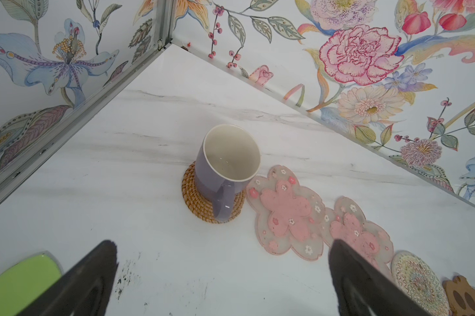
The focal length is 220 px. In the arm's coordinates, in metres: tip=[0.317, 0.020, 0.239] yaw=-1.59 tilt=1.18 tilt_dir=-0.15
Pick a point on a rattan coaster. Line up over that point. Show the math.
Rattan coaster: pixel (198, 205)
Going straight down, the gripper lands at: (163, 300)
Offset right in the picture: about 0.035 m
Offset up in the picture: about 0.111 m
Picture right, in the arm's axes = (cos(yaw), sin(yaw)) = (cos(-1.59), sin(-1.59)) = (-0.019, -1.000)
Picture up, in the arm's axes = (-sin(yaw), cos(yaw)) = (1.000, -0.019)
Move = offset right * picture right + offset up * picture up = 0.035 * (-0.019, -1.000) + 0.111 * (1.000, -0.019) = (0.110, -0.037) m
New position = tip + move = (0.317, 0.020) + (0.110, -0.037) = (0.427, -0.017) m
Length of the move = sqrt(0.110^2 + (-0.037)^2) = 0.116 m
Lined up already (within 0.02 m)? 0.116 >= 0.02, so no
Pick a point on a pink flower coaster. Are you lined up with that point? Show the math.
Pink flower coaster: pixel (288, 206)
Going straight down, the gripper lands at: (163, 300)
Offset right in the picture: about 0.197 m
Offset up in the picture: about 0.128 m
Picture right, in the arm's axes = (cos(yaw), sin(yaw)) = (cos(-1.59), sin(-1.59)) = (-0.019, -1.000)
Picture up, in the arm's axes = (-sin(yaw), cos(yaw)) = (1.000, -0.019)
Move = offset right * picture right + offset up * picture up = 0.197 * (-0.019, -1.000) + 0.128 * (1.000, -0.019) = (0.124, -0.199) m
New position = tip + move = (0.317, 0.020) + (0.124, -0.199) = (0.441, -0.179) m
Length of the move = sqrt(0.124^2 + (-0.199)^2) = 0.234 m
Lined up (within 0.02 m)? 0.234 >= 0.02, so no
